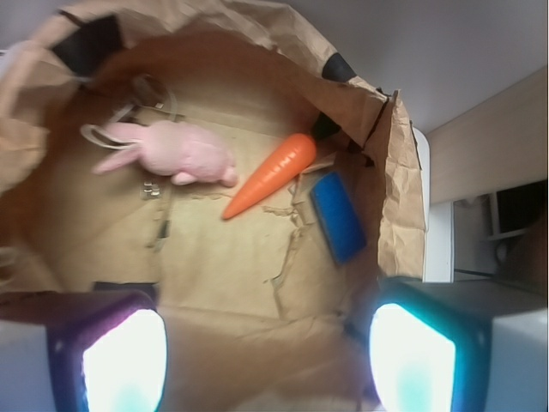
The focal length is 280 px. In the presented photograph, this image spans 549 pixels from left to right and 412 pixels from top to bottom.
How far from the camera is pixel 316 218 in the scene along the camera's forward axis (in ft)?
0.822

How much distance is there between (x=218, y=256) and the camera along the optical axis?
231mm

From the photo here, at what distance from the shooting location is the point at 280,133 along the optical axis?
25.5 centimetres

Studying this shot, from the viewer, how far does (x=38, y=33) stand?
0.131 m

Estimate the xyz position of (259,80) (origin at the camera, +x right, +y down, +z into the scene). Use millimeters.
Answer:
(-1, -103, 223)

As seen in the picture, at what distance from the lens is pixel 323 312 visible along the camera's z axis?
23.7 cm

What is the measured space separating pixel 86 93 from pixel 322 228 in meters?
0.221

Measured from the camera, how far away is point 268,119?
0.825ft

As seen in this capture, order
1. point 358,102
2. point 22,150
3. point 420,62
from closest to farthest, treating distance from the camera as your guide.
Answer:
point 22,150
point 358,102
point 420,62

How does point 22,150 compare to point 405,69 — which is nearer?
point 22,150

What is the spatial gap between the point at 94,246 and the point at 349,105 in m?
0.208

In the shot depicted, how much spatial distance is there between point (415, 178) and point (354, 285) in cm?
11.1

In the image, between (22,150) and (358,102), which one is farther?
(358,102)

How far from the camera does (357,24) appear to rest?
0.627 feet

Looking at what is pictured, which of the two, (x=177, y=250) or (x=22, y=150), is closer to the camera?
(x=22, y=150)

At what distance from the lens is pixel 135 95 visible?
0.223 metres

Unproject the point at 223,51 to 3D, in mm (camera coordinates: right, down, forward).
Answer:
(-26, -111, 195)

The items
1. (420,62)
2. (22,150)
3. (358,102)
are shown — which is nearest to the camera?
(22,150)

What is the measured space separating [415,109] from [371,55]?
0.259ft

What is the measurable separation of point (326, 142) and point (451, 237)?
0.557ft

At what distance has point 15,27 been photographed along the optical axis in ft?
0.671

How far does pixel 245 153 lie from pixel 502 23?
0.673 feet

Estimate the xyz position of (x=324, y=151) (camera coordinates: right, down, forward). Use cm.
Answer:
(5.6, -5.1, 24.8)
